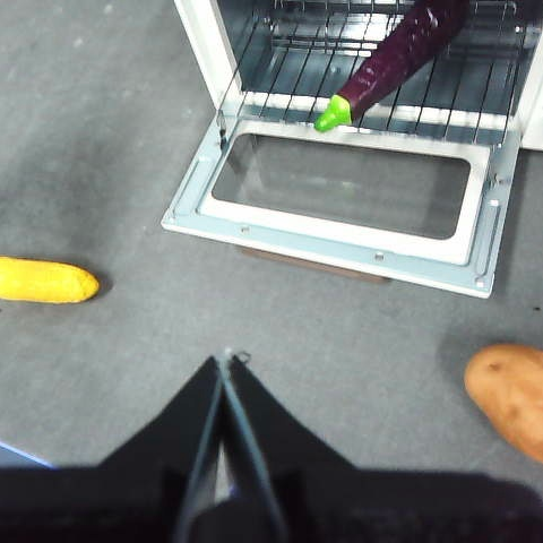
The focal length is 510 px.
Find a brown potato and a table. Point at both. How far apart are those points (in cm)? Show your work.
Brown potato: pixel (529, 404), depth ~ 33.9 cm
Table: pixel (24, 136), depth ~ 65.9 cm
Offset across the image ~ 52.9 cm
Depth offset = 65.9 - 33.9 = 32.0 cm
Straight-line distance = sqrt(offset across the image**2 + depth offset**2) = sqrt(52.9**2 + 32.0**2) = 61.8 cm
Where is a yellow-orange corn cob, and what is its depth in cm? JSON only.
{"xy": [37, 281], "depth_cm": 50.5}
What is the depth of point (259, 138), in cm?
56.5
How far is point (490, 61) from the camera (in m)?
0.497
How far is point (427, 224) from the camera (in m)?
0.475
